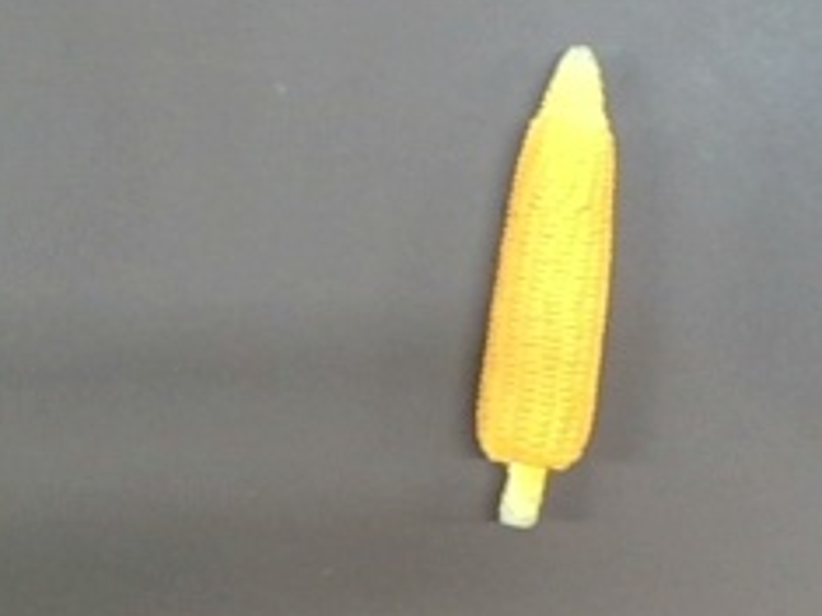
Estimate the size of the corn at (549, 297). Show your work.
Actual span ≈ 20.7 cm
Edges: (522, 527), (579, 47)
Span in the image = √((579 − 522)² + (527 − 47)²) = 483 px
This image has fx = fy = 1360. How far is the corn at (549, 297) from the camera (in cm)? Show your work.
Distance = focal length × actual span / span in the image = 1360 × 20.7 / 483 = 58.3 cm
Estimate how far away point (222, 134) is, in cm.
59.4
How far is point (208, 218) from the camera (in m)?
0.598
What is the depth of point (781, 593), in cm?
61.8
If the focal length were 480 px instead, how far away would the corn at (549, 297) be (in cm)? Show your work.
Distance = focal length × actual span / span in the image = 480 × 20.7 / 483 = 20.6 cm
